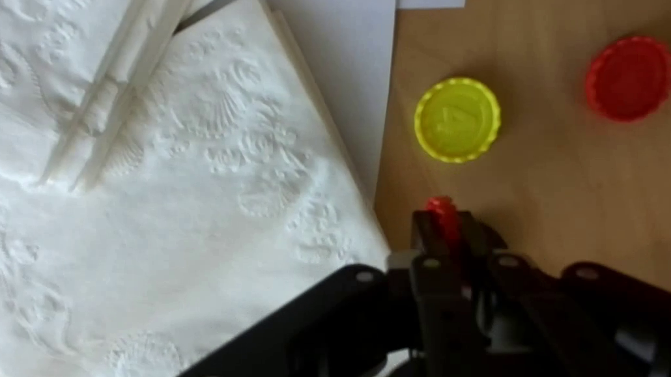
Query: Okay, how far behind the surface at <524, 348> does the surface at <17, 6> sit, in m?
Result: 0.04 meters.
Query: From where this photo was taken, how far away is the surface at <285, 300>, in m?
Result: 0.19 meters.
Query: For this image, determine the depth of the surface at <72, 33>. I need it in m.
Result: 0.14 meters.
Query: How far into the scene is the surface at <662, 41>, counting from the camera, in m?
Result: 0.17 meters.
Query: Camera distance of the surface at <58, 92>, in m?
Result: 0.15 meters.
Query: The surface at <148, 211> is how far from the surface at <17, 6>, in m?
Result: 0.07 meters.
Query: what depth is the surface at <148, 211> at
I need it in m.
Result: 0.18 meters.
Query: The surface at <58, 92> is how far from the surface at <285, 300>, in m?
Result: 0.11 meters.
